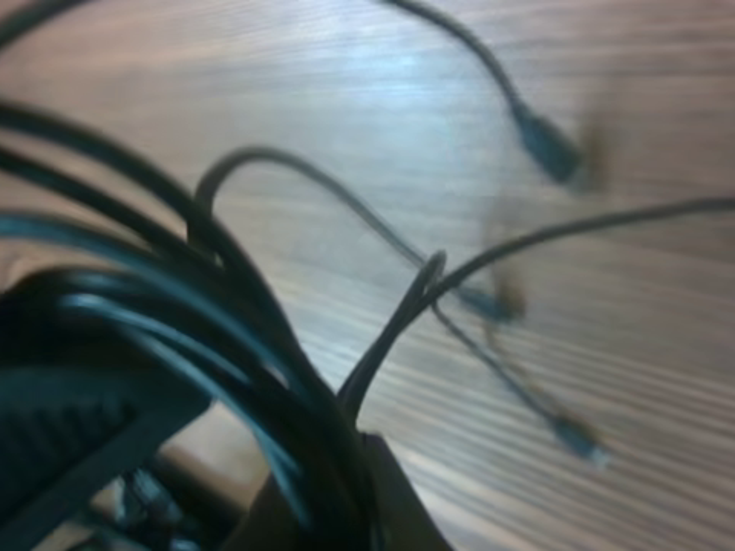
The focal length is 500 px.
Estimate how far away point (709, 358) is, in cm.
19.1
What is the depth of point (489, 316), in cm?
24.0
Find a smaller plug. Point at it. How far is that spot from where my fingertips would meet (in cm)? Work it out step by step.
Where the fingertips would meet: pixel (341, 456), depth ≈ 9.5 cm
Smaller plug: pixel (550, 147), depth ≈ 20.6 cm
Ahead = object depth − fingertip depth = 20.6 − 9.5 = 11.1 cm
Right of the fingertips ≈ 8.7 cm
Down from the fingertips ≈ -8.8 cm
Distance = √(ahead² + right² + down²) = √(11.1² + 8.7² + (-8.8)²) = 16.6 cm
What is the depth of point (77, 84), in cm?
40.0
